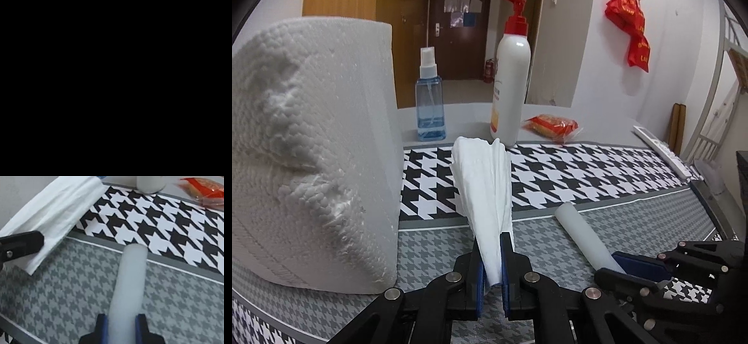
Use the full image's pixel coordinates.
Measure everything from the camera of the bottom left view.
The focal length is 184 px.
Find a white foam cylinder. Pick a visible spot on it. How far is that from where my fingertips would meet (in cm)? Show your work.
Where the fingertips would meet: pixel (122, 323), depth ≈ 12.9 cm
White foam cylinder: pixel (128, 284), depth ≈ 13.9 cm
Forward = object depth − fingertip depth = 13.9 − 12.9 = 1.0 cm
Right of the fingertips ≈ 0.5 cm
Down from the fingertips ≈ -2.7 cm
Straight-line distance = √(forward² + right² + down²) = √(1.0² + 0.5² + (-2.7)²) = 2.9 cm
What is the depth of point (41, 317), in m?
0.132
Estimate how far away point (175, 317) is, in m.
0.132
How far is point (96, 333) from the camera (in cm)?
9.6
